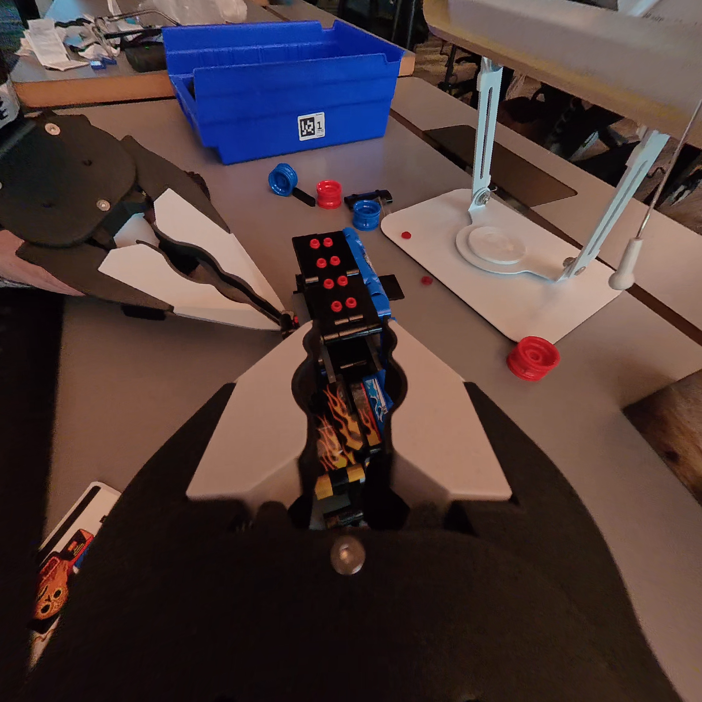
If you measured straight from the spot at <614, 373> to the spot at <104, 227> with a ruler, what would you get? Tell me briefly.

That's roughly 37.1 cm.

In this picture, how far from the camera is the spot at <512, 124>? Tell me briefly.

Estimated at 186.2 cm.

how much further is the spot at <614, 373> than the spot at <351, 404> from the cam
Tell me briefly.

By about 9.3 cm.

So how far is the spot at <37, 34> from the spot at <351, 404>? Tell me briefly.

That's roughly 83.1 cm.

